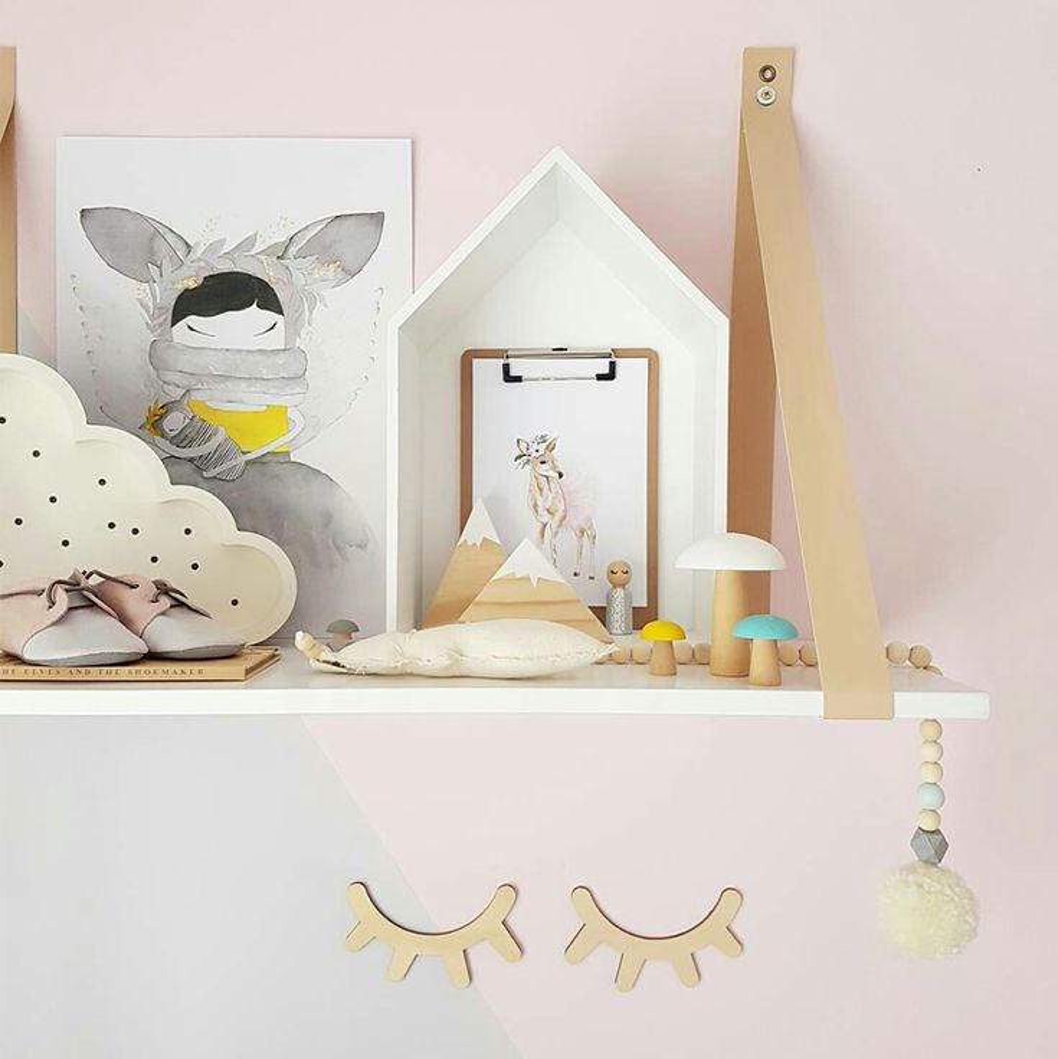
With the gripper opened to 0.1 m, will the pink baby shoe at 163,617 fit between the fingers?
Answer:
yep
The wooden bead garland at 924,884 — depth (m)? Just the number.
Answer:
1.41
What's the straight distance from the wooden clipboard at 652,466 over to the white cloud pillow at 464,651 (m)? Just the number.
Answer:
0.33
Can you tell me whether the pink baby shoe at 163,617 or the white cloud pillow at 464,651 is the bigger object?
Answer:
white cloud pillow
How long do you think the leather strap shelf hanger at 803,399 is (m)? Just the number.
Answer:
0.52
